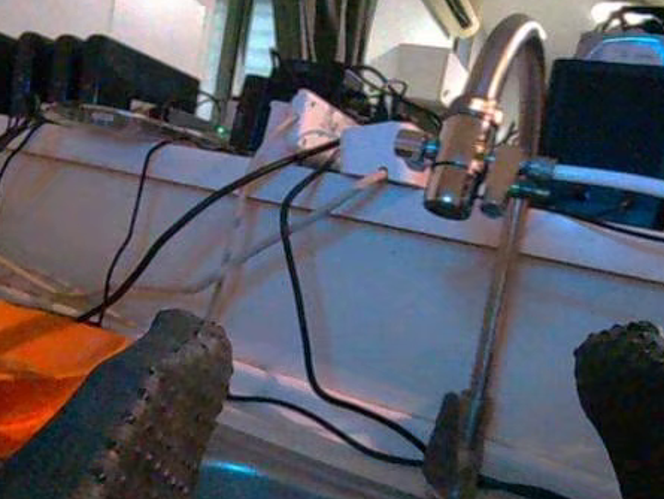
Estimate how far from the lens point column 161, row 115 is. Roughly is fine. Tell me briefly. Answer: Estimated at 77 centimeters.
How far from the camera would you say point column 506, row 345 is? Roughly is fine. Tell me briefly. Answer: 47 centimeters or so.
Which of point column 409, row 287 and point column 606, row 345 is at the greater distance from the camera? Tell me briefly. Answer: Point column 409, row 287.
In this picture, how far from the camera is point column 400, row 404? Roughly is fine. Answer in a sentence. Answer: It's about 51 centimeters away.
